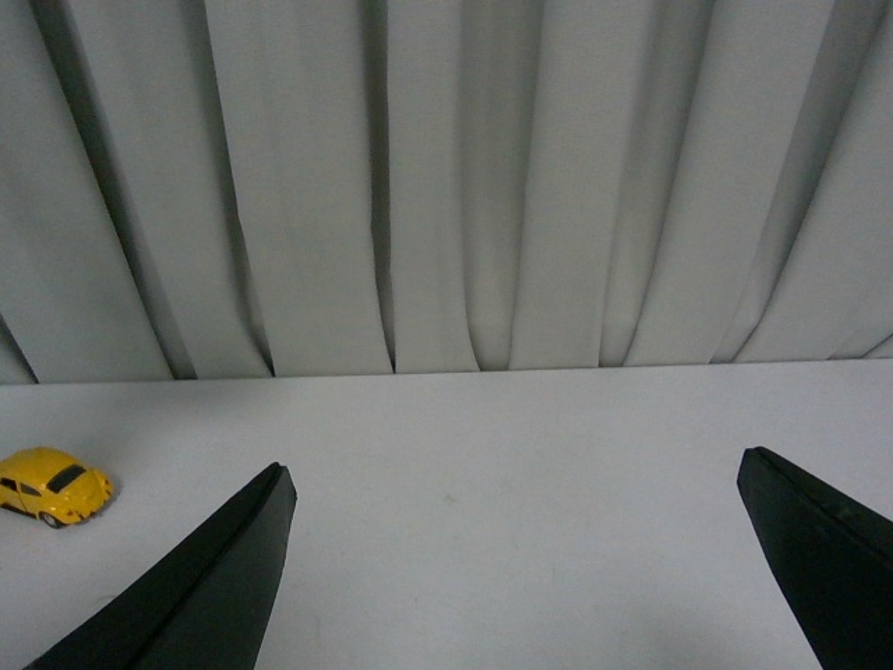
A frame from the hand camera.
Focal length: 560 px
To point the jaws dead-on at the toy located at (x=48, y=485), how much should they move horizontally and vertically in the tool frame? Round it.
Left: 31 cm, down: 23 cm
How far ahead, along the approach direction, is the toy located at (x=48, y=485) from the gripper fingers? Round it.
Approximately 23 cm
